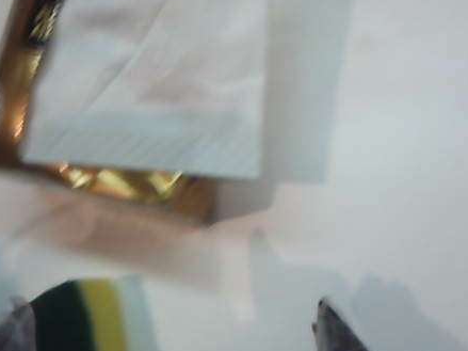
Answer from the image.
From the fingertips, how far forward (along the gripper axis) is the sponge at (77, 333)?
2.0 inches
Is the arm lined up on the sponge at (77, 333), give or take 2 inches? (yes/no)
No
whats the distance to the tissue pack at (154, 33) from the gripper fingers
4.1 inches
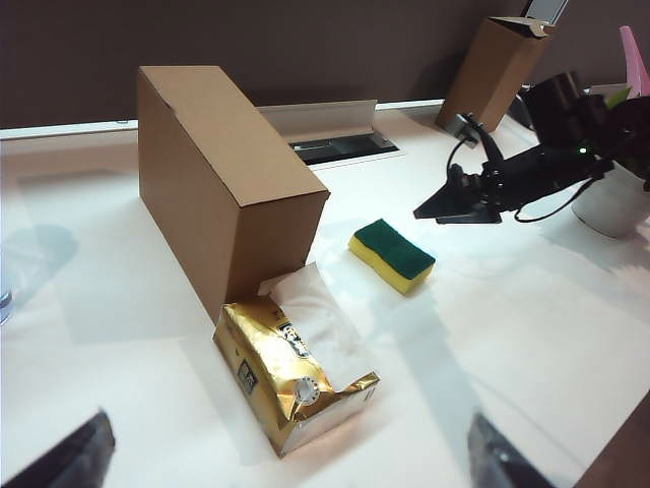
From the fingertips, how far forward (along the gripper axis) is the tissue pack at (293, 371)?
9.1 inches
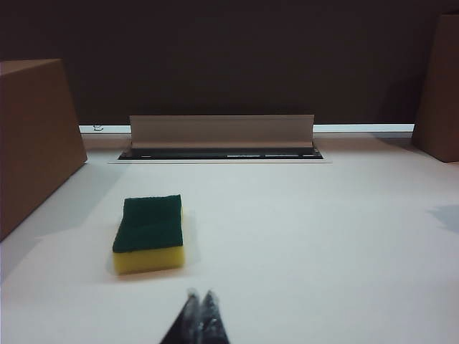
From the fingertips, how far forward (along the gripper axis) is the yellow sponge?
7.8 inches
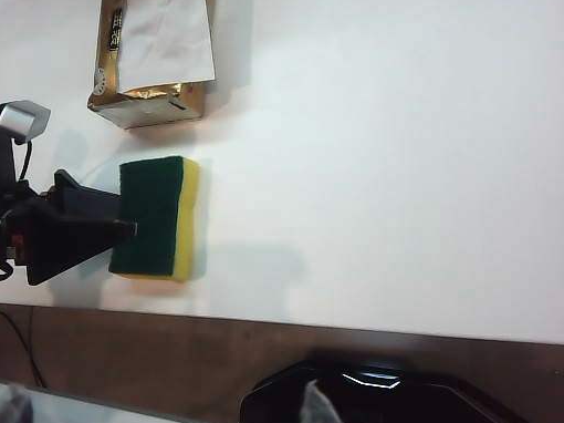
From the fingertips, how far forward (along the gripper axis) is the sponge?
11.5 inches
